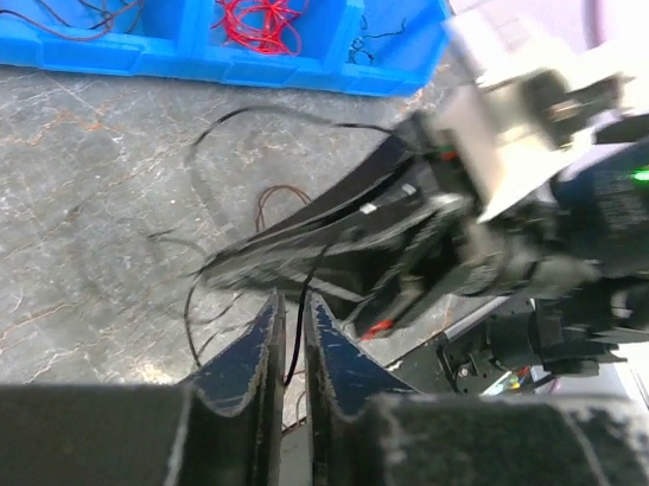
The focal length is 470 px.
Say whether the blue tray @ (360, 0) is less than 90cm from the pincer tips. yes
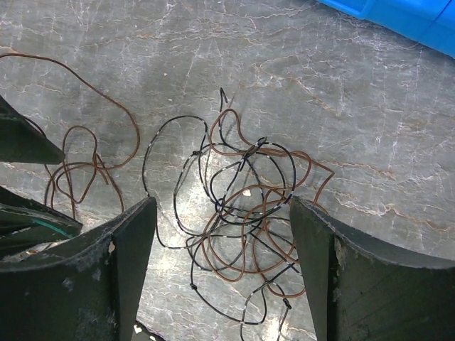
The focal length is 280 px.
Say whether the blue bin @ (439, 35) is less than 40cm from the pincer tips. yes
